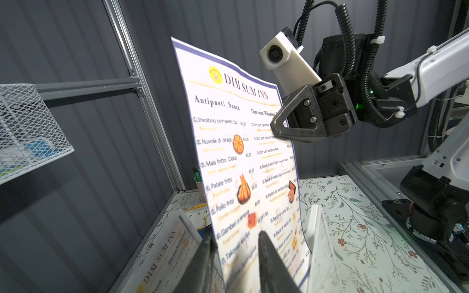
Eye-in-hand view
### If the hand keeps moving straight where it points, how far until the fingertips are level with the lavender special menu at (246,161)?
2 inches

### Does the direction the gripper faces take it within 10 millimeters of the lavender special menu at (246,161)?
No

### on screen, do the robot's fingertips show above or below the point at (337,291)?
Above

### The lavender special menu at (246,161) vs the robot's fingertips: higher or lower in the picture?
Higher

